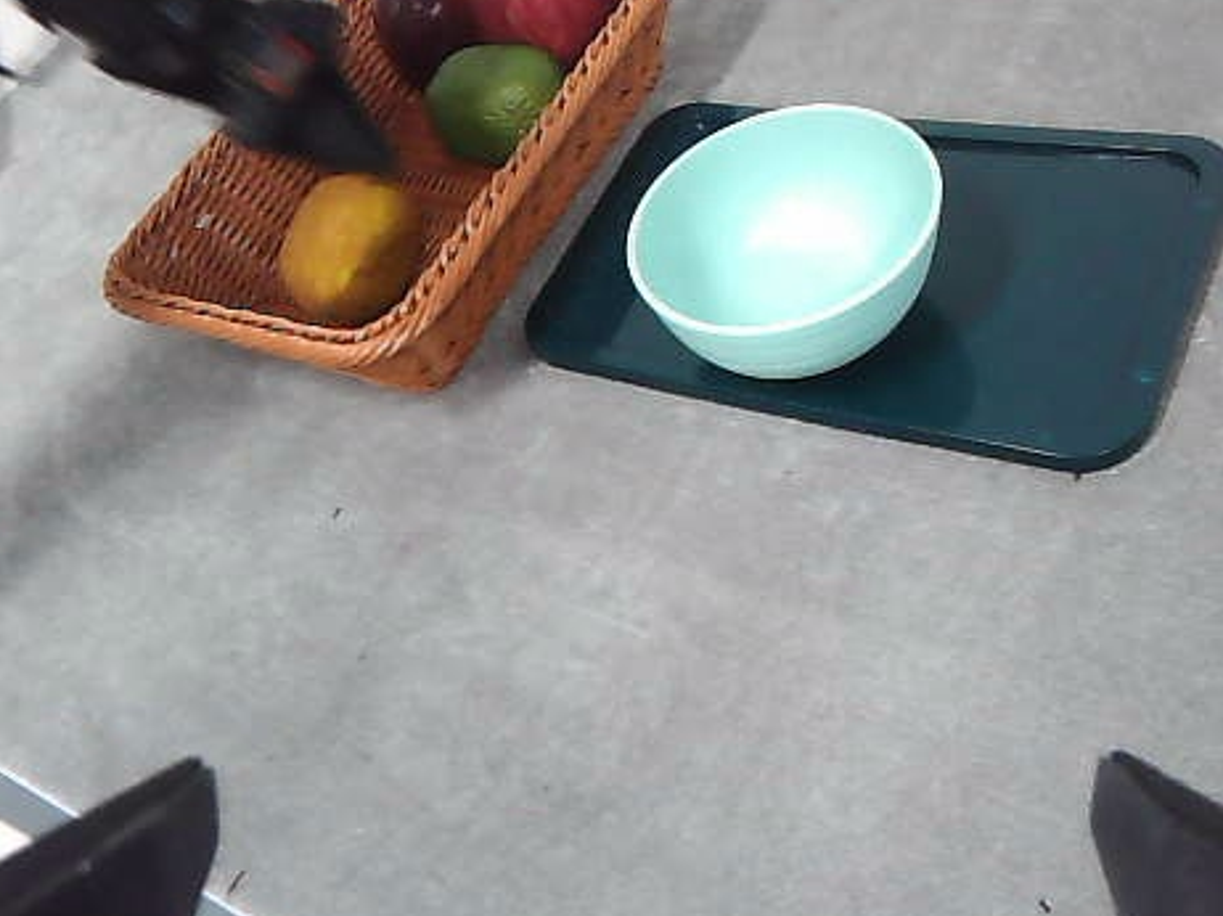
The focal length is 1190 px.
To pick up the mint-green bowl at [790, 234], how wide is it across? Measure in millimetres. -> 120
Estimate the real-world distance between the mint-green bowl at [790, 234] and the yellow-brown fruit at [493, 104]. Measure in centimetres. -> 15.9
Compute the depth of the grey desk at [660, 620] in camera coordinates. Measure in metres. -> 0.435
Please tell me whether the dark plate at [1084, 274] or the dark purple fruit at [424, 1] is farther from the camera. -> dark purple fruit
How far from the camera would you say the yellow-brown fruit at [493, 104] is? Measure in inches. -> 21.9
